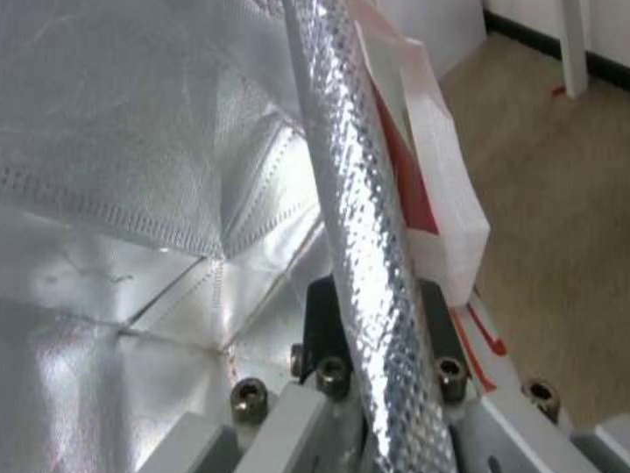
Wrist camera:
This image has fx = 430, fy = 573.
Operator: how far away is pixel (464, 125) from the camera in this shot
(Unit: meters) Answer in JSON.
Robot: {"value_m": 1.287}
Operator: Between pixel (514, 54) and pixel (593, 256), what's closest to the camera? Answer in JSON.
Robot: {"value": "pixel (593, 256)"}
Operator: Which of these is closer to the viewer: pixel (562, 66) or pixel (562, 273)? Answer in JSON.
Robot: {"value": "pixel (562, 273)"}
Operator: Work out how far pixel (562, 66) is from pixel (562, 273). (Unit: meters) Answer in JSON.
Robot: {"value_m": 0.574}
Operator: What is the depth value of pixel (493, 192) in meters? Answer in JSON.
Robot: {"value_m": 1.093}
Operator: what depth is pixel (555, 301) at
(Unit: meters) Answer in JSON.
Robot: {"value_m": 0.851}
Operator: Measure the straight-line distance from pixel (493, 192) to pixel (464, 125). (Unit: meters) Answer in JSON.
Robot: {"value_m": 0.257}
